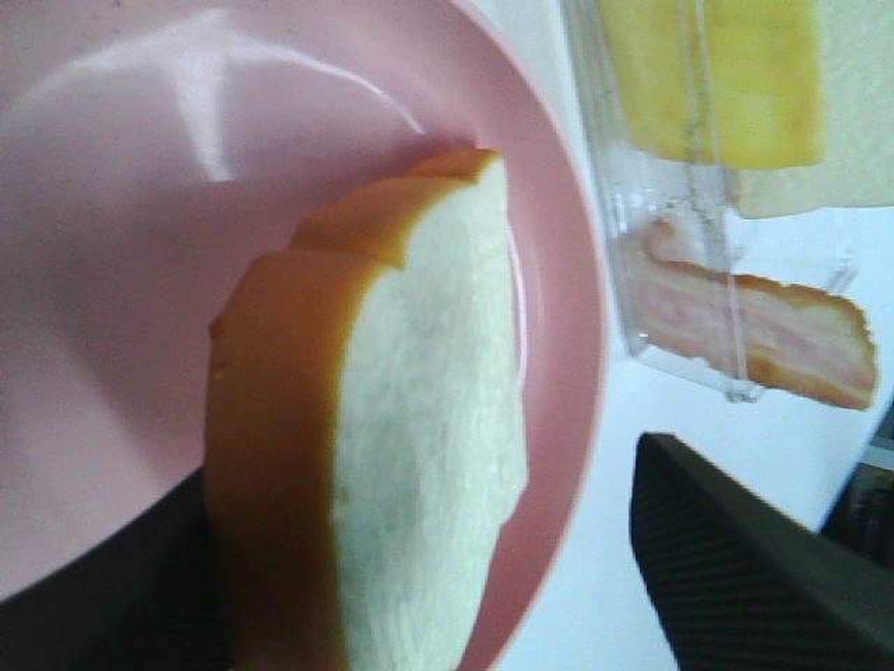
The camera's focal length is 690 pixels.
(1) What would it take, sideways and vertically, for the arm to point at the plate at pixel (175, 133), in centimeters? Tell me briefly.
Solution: 5.8cm to the left and 5.4cm up, roughly.
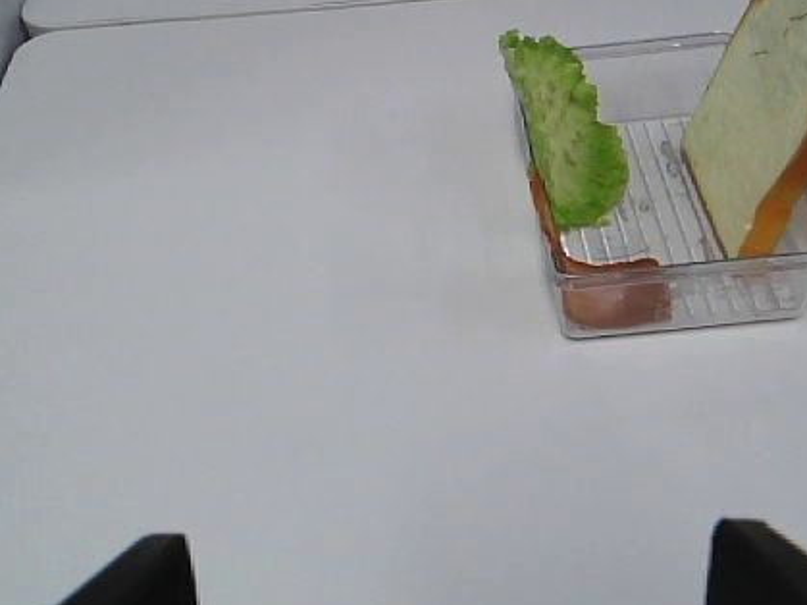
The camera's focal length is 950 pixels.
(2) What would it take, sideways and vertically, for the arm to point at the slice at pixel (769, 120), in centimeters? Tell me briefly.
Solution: 16.4cm to the right and 0.9cm up, roughly.
